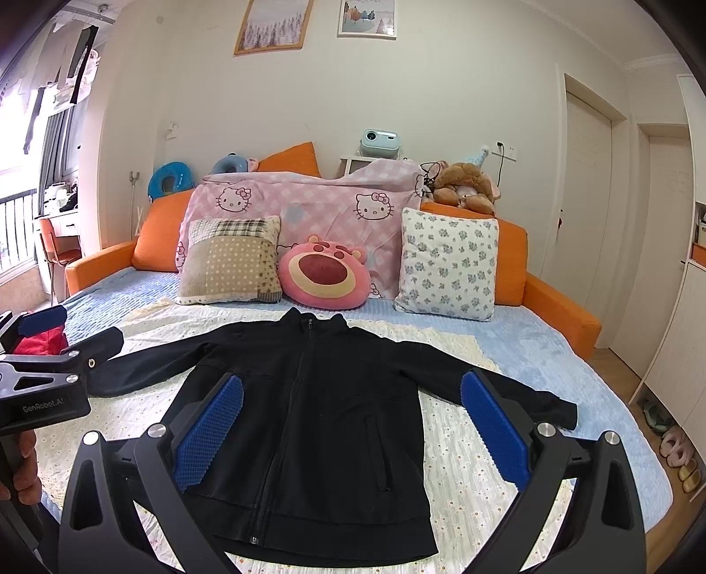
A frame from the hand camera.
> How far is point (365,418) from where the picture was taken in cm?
46.4
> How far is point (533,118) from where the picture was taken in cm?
108.9
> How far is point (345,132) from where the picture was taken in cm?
121.5
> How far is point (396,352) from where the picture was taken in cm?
65.3
